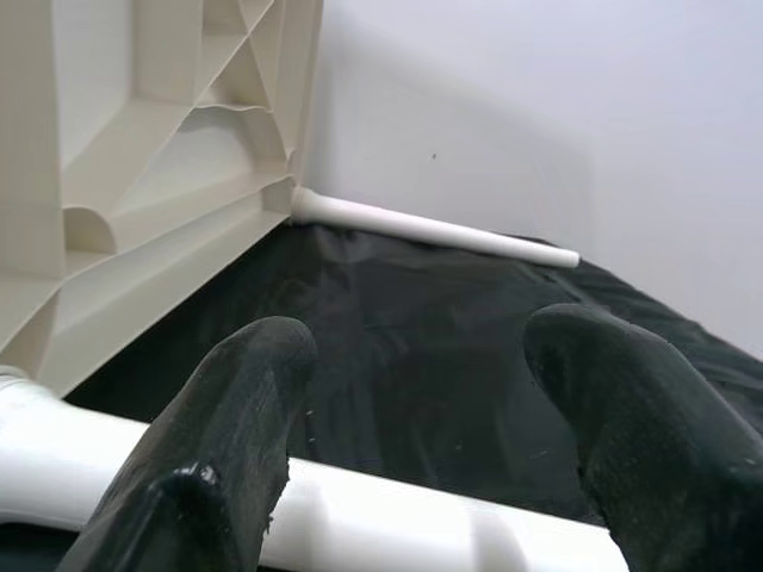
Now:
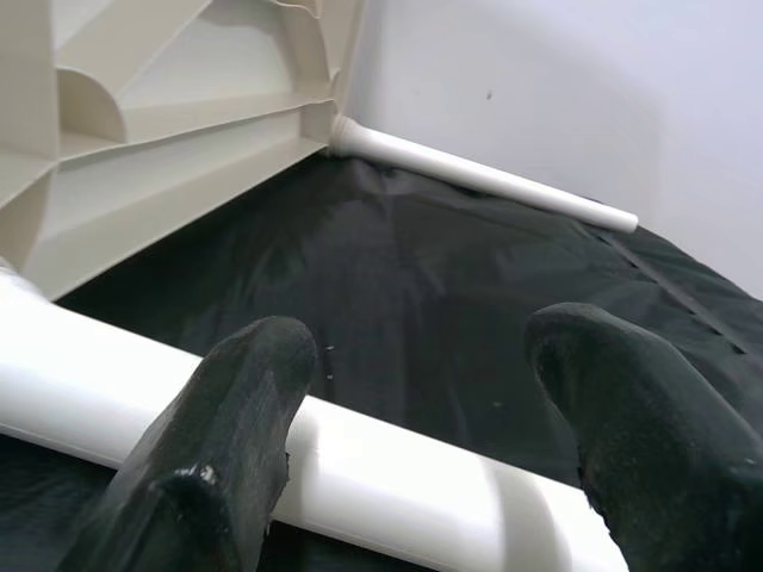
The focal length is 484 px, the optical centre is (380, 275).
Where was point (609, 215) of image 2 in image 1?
[553, 254]
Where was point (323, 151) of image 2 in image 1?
[286, 221]
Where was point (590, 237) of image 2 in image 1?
[537, 278]
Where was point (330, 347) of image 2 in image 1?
[310, 411]
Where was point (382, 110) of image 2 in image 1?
[337, 176]
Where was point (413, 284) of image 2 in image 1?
[378, 344]
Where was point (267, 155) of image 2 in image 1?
[234, 234]
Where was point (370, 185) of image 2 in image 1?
[332, 252]
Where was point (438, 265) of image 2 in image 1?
[399, 323]
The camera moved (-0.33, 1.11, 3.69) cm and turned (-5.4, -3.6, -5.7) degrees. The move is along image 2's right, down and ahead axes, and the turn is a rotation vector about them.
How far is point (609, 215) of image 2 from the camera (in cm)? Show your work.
In image 1: (553, 254)
Lens distortion: small
With the camera's turn undone = (553, 254) rotated by (5.4, 3.6, 5.7) degrees = (593, 226)
Disparity in x = 593 − 609 = -16 px
Pixels from centre = 593 − 380 = 213 px
Depth = (focal length × move right − pixels from centre × move ahead) / disparity = (484 × (-0.33) − 213 × 3.69) / (-16) = (-159.72 − 785.97) / (-16) = -945.69 / (-16) = 59.1 cm
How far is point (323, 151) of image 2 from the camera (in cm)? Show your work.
In image 1: (286, 221)
Lens distortion: small
With the camera's turn undone = (286, 221) rotated by (5.4, 3.6, 5.7) degrees = (324, 167)
Disparity in y = 167 − 151 = 16 px
Pixels from centre = 167 − 275 = -108 px
Depth = (focal length × move down − pixels from centre × move ahead) / disparity = (484 × 1.11 − (-108) × 3.69) / 16 = (537.24 − (-398.52)) / 16 = 935.76 / 16 = 58.5 cm
